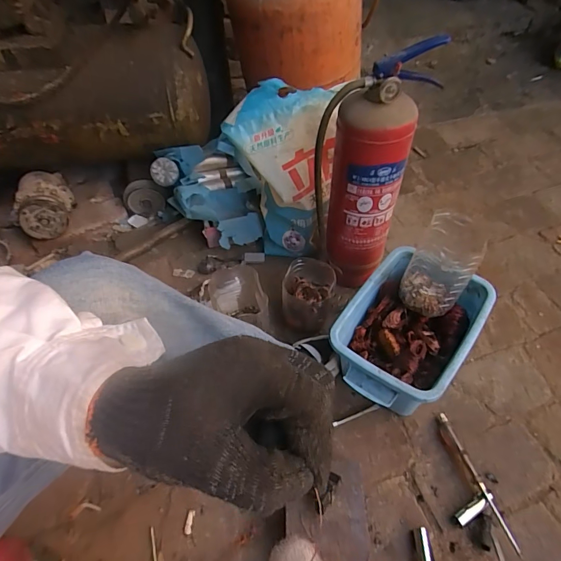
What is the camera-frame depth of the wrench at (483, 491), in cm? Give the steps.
Opposite edges: (439, 414), (521, 553)
True span across the line of sight ≈ 25.8 cm
Apparent span = √((521 − 439)² + (553 − 414)²) = 161 px
Focal length ≈ 390 px
Distance from the camera = focal length × true span / apparent span = 390 × 25.8 / 161 = 62.5 cm
